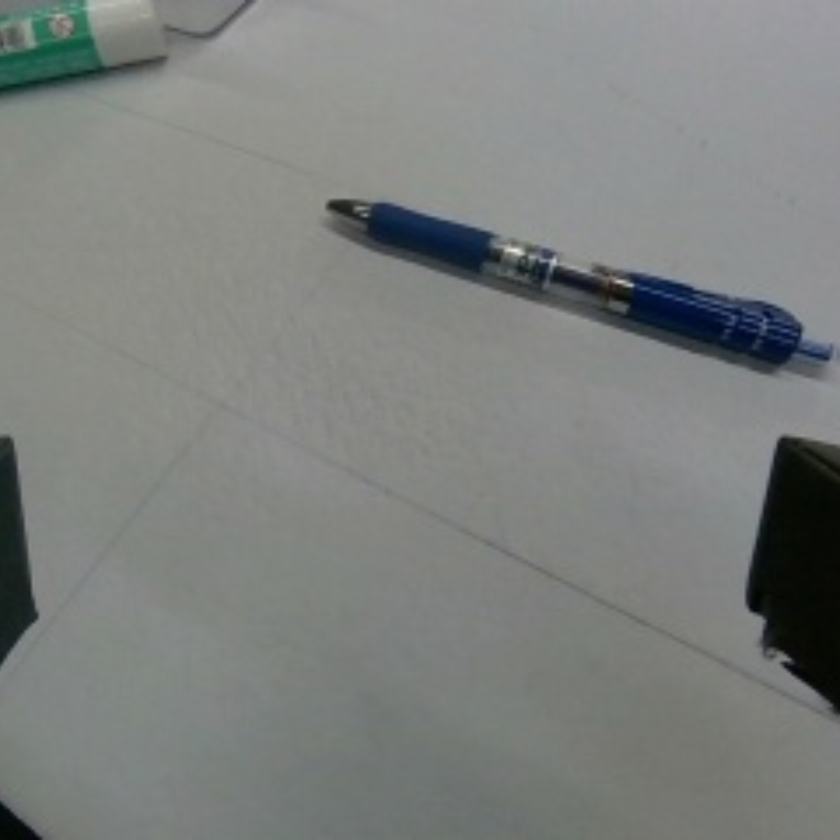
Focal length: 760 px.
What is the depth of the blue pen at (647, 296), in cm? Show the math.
Physical size ≈ 14.9 cm
Endpoints: (336, 199), (830, 353)
Apparent size = sqrt((830 - 336)^2 + (353 - 199)^2) = 517 px
Distance from the camera = focal length * physical size / apparent size = 760 * 14.9 / 517 = 21.9 cm
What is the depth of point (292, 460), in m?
0.208
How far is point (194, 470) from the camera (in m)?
0.210
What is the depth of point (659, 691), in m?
0.169
